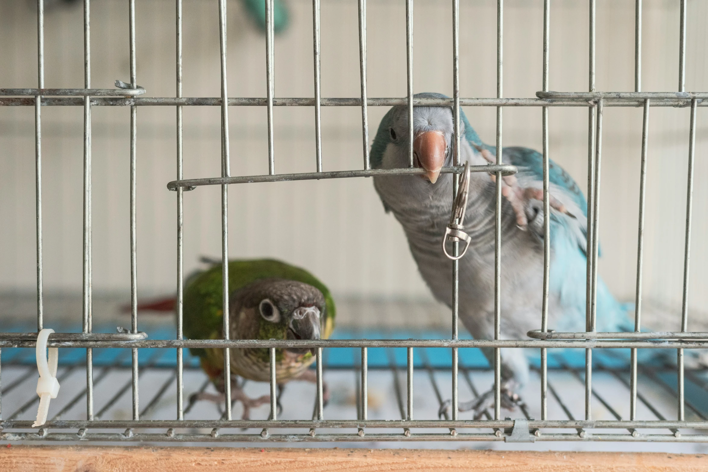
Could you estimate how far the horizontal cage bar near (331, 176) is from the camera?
271 millimeters
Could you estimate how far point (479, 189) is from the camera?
372 millimeters
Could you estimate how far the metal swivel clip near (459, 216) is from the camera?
271 millimeters
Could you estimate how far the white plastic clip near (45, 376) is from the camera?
269 millimeters
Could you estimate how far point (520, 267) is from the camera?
396 millimeters
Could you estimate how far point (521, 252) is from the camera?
391 millimeters
